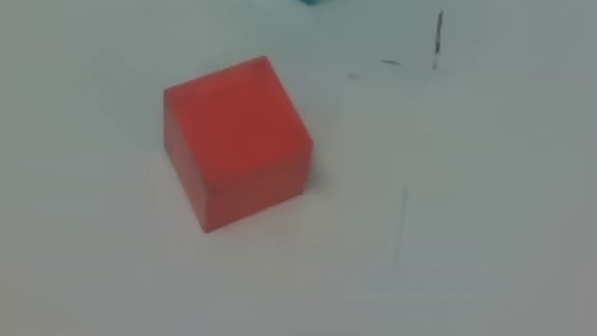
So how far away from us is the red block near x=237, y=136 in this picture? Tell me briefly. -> Around 35.5 centimeters.
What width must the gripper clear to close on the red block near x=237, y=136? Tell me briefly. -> It measures about 4.8 centimeters.
